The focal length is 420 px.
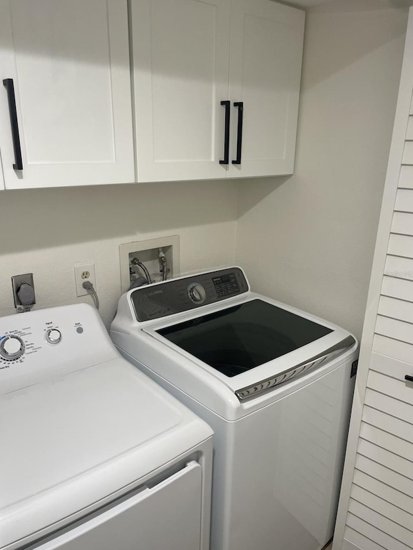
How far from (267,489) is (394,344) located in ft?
1.99

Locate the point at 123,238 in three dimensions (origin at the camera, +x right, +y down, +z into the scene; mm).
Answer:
(-324, -142, 1642)

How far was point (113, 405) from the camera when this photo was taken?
3.79 ft

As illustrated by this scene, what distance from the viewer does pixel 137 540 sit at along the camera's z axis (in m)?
1.00

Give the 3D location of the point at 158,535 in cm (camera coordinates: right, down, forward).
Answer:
(-12, 64, 104)

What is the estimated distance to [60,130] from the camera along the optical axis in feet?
3.56

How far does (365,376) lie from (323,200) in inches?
27.0

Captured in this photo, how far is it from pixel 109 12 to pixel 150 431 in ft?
3.53

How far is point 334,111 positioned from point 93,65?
90cm

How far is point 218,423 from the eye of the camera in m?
1.17

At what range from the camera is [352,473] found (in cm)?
151

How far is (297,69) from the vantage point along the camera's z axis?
1.58 metres

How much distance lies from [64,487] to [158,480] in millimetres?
246

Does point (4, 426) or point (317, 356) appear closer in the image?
point (4, 426)

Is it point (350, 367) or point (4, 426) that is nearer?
point (4, 426)

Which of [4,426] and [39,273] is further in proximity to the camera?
[39,273]

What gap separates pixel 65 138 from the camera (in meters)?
1.10

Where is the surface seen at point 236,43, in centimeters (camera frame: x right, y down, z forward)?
(10, -75, 137)

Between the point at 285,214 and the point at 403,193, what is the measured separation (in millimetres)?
644

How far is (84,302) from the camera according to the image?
1525 mm

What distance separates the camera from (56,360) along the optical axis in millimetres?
1322
